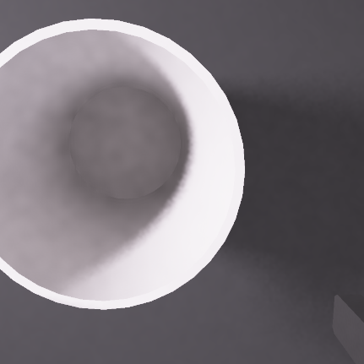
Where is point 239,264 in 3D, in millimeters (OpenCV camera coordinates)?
(31, 45, 247)

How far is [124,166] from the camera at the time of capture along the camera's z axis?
0.231 m

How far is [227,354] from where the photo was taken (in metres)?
0.257

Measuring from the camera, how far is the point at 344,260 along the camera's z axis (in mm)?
249

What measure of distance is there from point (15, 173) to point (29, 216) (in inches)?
0.69

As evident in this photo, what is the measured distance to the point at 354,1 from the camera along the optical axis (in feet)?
0.739

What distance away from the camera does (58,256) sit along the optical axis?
164 millimetres

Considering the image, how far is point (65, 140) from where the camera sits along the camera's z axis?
22.3cm

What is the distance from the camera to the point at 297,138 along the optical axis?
0.236 metres

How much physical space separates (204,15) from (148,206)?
9.8 centimetres

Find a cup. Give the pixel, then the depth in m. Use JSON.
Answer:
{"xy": [98, 164], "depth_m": 0.231}

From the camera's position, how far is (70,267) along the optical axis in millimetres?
161

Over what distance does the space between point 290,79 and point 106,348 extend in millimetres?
178

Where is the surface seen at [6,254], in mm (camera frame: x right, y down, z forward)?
(-58, 24, 144)
